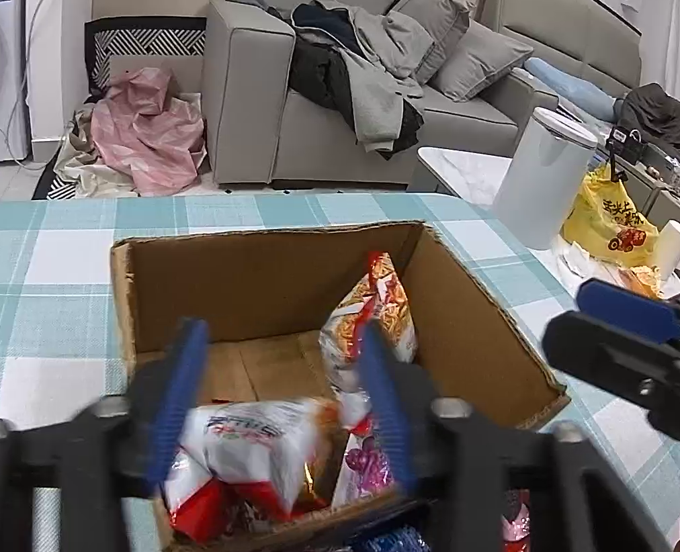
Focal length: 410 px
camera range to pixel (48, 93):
126.0 cm
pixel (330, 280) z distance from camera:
32.2 cm
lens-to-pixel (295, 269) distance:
29.8 cm
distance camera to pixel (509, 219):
84.3 cm
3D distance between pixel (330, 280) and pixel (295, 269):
3.5 cm
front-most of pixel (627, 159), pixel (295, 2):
Pixel (627, 159)
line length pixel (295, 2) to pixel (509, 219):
163.2 cm
